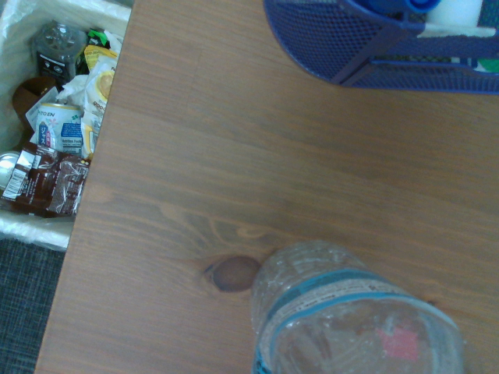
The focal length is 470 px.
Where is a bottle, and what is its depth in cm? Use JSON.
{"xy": [59, 44], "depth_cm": 66.0}
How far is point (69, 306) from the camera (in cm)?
26.3
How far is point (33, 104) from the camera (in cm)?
67.6
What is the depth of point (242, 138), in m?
0.264
